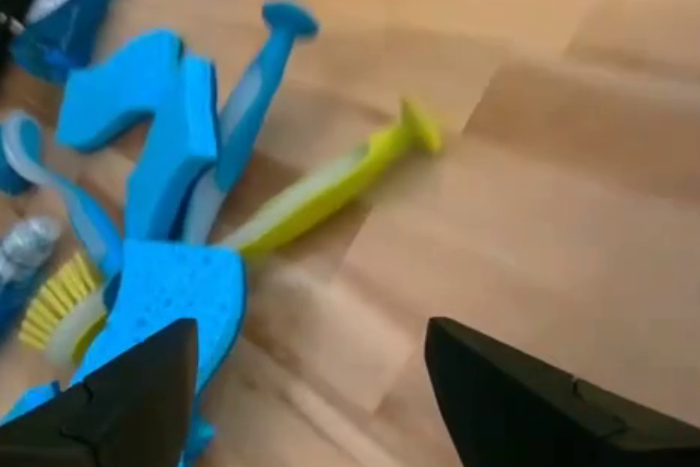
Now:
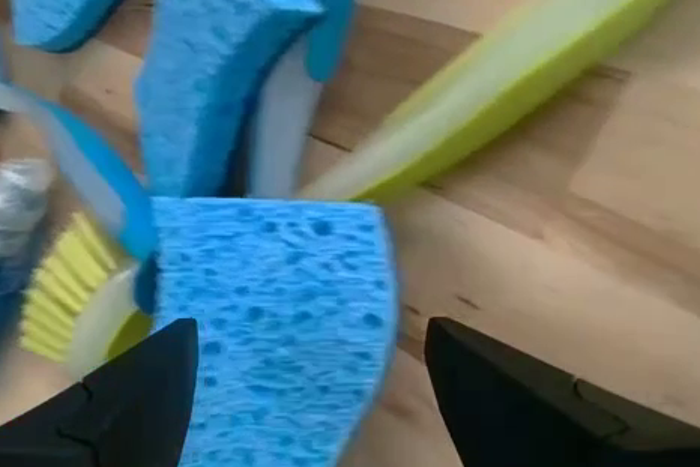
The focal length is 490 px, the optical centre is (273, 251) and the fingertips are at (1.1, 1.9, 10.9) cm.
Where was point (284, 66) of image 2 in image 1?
[204, 180]
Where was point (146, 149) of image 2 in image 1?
[127, 218]
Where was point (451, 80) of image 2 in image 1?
[283, 195]
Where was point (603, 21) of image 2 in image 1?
[353, 173]
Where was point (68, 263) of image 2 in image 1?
[63, 284]
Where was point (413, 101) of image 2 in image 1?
[267, 204]
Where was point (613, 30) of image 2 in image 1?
[359, 179]
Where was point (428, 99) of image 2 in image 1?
[272, 203]
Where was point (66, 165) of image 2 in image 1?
[75, 222]
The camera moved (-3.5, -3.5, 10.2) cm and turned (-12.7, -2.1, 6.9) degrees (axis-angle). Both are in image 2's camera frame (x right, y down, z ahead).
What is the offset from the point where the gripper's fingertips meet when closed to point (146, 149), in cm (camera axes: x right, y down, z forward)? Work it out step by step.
Match in image 1: (127, 218)
Lens distortion: small, but the parallax is too slight for a reliable depth
Depth ≈ 17.6 cm
Right of the camera = (x - centre x) * depth / focal length = (146 - 273) * 17.6 / 490 = -4.6 cm
Down from the camera = (y - centre y) * depth / focal length = (149 - 251) * 17.6 / 490 = -3.7 cm
Offset = (right, down, depth) - fingertips = (-4.6, -3.7, 17.6) - (1.1, 1.9, 10.9) = (-5.7, -5.6, 6.7) cm
Would closing now pinch that exact spot? no
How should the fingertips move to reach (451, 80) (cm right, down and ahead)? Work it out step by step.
Match in image 1: (283, 195)
Lens distortion: small
With the camera's turn undone = (283, 195) rotated by (12.7, 2.1, -6.9) degrees = (288, 78)
Disparity in x = 288 - 451 = -163 px
Pixels from centre = 288 - 273 = 15 px
Depth = (focal length * move right - pixels from centre * move ahead) / disparity = (490 * (-3.5) - 15 * 10.2) / (-163) = (-1715 - 153) / (-163) = -1868 / (-163) = 11.5 cm
Right of the camera = (x - centre x) * depth / focal length = (451 - 273) * 11.5 / 490 = 4.2 cm
Down from the camera = (y - centre y) * depth / focal length = (80 - 251) * 11.5 / 490 = -4.0 cm
Offset = (right, down, depth) - fingertips = (4.2, -4.0, 11.5) - (1.1, 1.9, 10.9) = (3.1, -5.9, 0.6) cm
Would closing now pinch that exact spot? no
